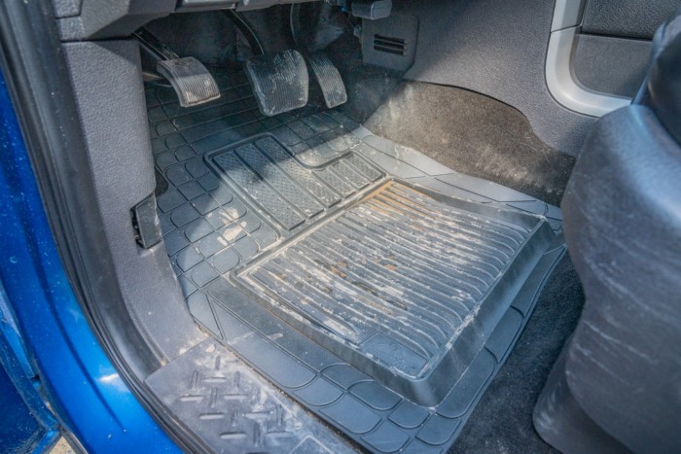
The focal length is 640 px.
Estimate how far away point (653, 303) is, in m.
0.470
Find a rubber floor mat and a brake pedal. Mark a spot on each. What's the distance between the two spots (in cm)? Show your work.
Rubber floor mat: pixel (403, 284), depth ≈ 83.0 cm
Brake pedal: pixel (278, 82), depth ≈ 100.7 cm
Difference across the image ≈ 35.3 cm
Depth difference = 100.7 - 83.0 = 17.7 cm
Total distance = sqrt(difference across the image^2 + depth difference^2) = sqrt(35.3^2 + 17.7^2) = 39.5 cm
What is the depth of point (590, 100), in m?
0.857
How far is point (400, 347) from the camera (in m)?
0.742
